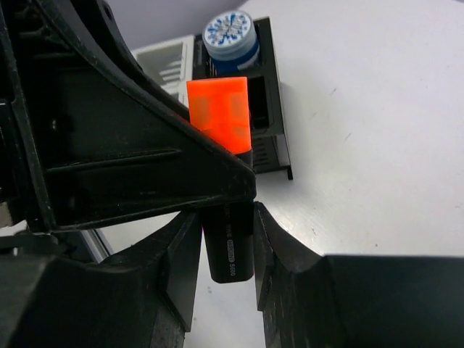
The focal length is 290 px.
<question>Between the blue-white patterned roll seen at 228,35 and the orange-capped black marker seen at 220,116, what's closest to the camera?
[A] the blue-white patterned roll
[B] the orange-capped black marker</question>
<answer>B</answer>
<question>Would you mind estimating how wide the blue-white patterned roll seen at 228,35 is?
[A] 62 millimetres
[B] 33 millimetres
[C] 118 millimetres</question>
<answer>A</answer>
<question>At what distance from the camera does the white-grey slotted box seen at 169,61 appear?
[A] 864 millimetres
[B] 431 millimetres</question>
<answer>B</answer>
